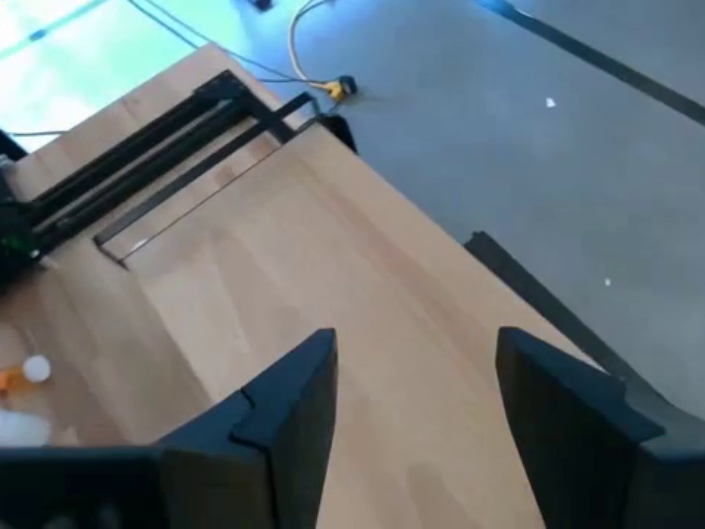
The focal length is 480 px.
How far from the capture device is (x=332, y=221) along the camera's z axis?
36.5cm

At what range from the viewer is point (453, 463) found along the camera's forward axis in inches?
10.63

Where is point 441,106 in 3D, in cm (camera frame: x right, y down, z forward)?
(32.4, -57.2, 170.3)

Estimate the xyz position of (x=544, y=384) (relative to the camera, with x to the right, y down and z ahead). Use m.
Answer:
(0.033, 0.021, 0.080)

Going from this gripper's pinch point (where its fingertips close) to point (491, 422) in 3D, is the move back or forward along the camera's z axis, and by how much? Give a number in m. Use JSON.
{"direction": "forward", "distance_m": 0.168}

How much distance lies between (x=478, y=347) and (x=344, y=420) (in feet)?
0.314

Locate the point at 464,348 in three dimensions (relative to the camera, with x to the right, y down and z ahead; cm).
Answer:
(7.2, 5.4, 30.0)

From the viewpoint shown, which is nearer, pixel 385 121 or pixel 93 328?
pixel 93 328

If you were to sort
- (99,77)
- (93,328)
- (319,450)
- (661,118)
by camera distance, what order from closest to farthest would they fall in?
(319,450) < (93,328) < (661,118) < (99,77)

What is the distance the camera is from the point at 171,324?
13.69 inches

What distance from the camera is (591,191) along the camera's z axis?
1.427m

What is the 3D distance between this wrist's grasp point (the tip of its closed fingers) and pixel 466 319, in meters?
0.209

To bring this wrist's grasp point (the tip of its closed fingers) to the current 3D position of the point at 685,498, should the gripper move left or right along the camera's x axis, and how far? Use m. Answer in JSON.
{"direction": "right", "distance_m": 0.019}

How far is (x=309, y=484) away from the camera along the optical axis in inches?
3.08

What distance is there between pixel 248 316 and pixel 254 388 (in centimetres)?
27.1

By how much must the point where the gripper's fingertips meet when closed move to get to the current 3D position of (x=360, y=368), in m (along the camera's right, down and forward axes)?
(-0.011, 0.048, 0.198)

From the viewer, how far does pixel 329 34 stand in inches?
79.08

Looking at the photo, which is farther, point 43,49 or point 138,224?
point 43,49

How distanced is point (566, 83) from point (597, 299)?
0.844 meters

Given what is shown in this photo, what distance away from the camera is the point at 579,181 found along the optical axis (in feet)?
4.765

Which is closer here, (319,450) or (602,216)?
(319,450)

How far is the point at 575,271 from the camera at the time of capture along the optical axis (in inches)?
51.91

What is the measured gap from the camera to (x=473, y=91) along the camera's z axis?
170.9 centimetres

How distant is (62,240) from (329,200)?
40.6 centimetres

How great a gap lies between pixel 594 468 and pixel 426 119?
1726 millimetres

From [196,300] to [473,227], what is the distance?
3.960 feet

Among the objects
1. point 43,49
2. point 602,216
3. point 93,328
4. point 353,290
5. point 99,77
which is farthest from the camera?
point 43,49
